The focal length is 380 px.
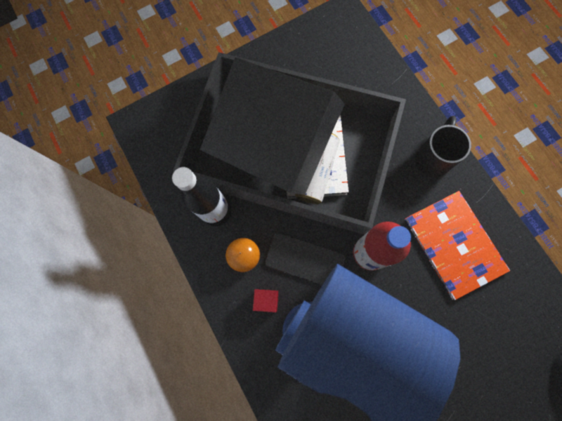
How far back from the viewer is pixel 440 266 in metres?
0.71

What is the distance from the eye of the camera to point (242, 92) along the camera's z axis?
654 millimetres

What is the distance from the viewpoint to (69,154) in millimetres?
1798

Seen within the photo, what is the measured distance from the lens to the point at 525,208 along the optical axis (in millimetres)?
1651

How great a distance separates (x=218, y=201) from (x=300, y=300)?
0.816 ft

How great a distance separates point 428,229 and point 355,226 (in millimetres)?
152

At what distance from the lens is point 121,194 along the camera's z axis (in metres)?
1.74

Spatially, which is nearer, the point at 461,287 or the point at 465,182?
the point at 461,287

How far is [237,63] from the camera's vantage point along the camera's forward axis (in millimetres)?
657

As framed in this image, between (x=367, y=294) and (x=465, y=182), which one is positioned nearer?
(x=367, y=294)

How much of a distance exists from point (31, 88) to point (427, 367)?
2246 millimetres

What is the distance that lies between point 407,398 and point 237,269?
0.51m

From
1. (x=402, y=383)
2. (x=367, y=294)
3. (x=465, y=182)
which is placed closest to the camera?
(x=402, y=383)

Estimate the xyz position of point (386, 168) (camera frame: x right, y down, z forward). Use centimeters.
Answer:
(19.3, -7.6, 68.9)

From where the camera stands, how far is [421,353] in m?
0.22

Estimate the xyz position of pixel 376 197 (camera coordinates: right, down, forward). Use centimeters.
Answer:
(17.1, -2.3, 67.8)

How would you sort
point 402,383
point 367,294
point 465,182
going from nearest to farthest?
1. point 402,383
2. point 367,294
3. point 465,182

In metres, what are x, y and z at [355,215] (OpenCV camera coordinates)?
(0.148, 0.009, 0.746)

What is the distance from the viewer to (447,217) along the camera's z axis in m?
0.73

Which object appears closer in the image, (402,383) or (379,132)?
(402,383)

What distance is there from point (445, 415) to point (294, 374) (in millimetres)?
578

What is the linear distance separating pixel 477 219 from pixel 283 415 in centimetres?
51.5

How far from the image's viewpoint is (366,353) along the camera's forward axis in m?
0.21
